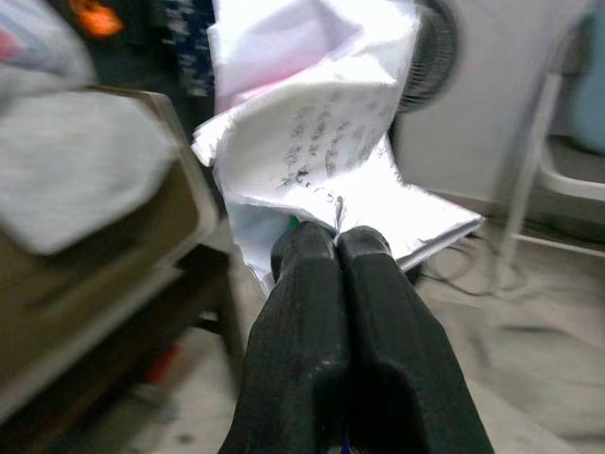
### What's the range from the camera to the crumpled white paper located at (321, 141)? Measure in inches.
About 4.5 inches

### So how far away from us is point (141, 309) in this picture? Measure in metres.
About 0.549 metres

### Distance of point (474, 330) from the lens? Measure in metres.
About 1.002 metres

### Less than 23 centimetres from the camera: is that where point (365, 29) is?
Yes

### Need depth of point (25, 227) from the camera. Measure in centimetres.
About 33.5 centimetres

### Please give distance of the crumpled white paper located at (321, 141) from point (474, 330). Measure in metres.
About 1.038 metres

